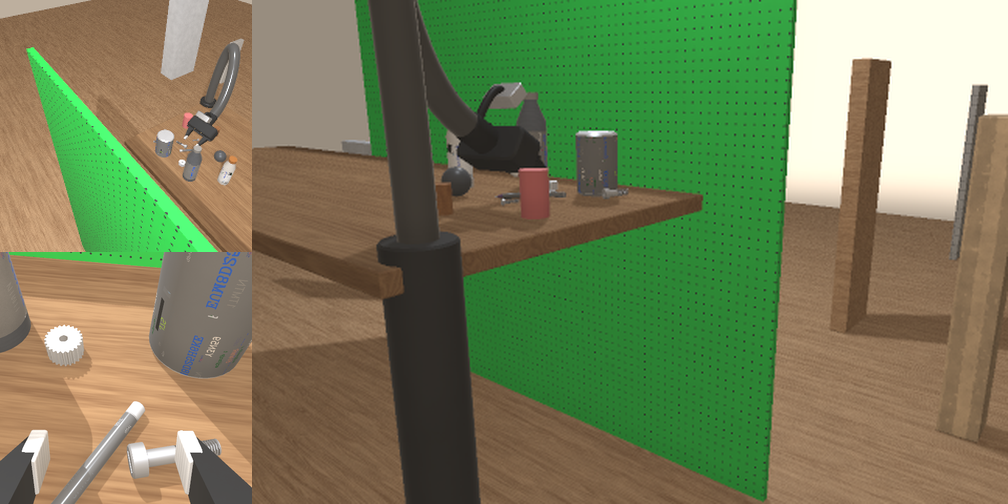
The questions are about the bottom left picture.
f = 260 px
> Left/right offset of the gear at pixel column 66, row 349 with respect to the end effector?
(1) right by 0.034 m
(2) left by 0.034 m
2
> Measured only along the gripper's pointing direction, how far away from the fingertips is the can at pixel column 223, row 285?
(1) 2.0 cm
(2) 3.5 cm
2
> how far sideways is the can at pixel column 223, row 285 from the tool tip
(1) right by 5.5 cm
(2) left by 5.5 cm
1
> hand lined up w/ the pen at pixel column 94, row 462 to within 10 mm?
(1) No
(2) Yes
1
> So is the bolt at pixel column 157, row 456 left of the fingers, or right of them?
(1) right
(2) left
1
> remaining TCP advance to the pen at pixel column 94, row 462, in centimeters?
1.9 cm
